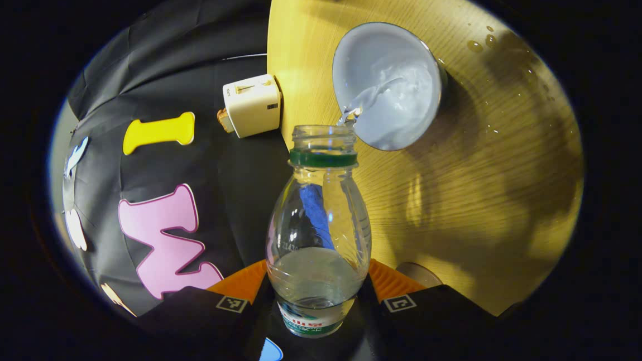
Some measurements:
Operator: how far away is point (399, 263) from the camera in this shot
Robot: Roughly 21.0 centimetres.
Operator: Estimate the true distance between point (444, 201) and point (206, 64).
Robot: The distance is about 111.6 centimetres.
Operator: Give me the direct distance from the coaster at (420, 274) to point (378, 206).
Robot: My estimate is 11.8 centimetres.
